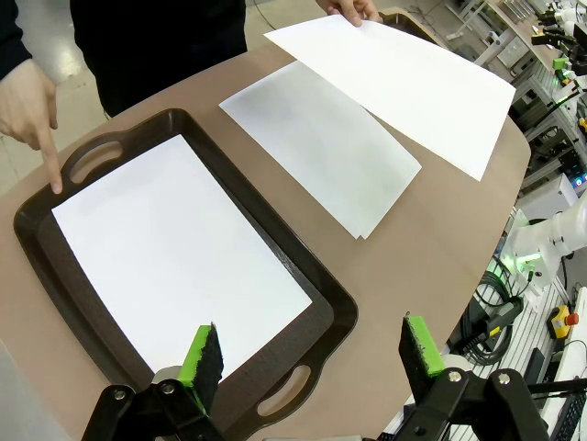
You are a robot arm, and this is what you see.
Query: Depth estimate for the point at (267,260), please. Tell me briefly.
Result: Somewhere near 428 millimeters.
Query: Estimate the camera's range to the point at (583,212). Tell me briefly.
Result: Its depth is about 633 millimeters.
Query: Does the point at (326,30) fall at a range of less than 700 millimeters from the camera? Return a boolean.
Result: true
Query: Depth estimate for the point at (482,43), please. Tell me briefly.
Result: It's roughly 3200 millimeters from the lens.
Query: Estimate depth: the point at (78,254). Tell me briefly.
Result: It's about 346 millimeters away.
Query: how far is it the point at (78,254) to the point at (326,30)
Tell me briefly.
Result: Best guess: 418 millimeters.
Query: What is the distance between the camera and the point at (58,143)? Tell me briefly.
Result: Approximately 1220 millimeters.
